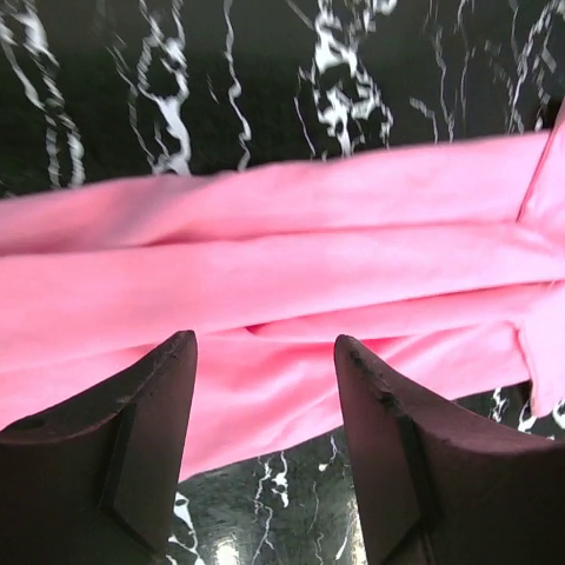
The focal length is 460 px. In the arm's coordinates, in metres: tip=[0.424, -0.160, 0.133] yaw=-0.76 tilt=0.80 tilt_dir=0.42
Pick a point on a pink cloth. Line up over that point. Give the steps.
Pink cloth: pixel (483, 261)
Going straight down, the gripper lands at: (199, 298)
Error right in the image ≈ 0.191 m
Error up in the image ≈ 0.016 m
Image right, in the arm's axes = (cos(yaw), sin(yaw)) = (cos(-0.76), sin(-0.76)) = (0.725, -0.689)
Image up, in the arm's axes = (-sin(yaw), cos(yaw)) = (0.689, 0.725)
Move = error right · image right + error up · image up = 0.191 · (0.725, -0.689) + 0.016 · (0.689, 0.725) = (0.149, -0.120) m
New position = tip + move = (0.424, -0.160) + (0.149, -0.120) = (0.573, -0.280) m
Distance to move = √(0.149² + (-0.120)²) = 0.191 m
Lined up before moving (within 0.02 m)? 0.191 ≥ 0.02, so no
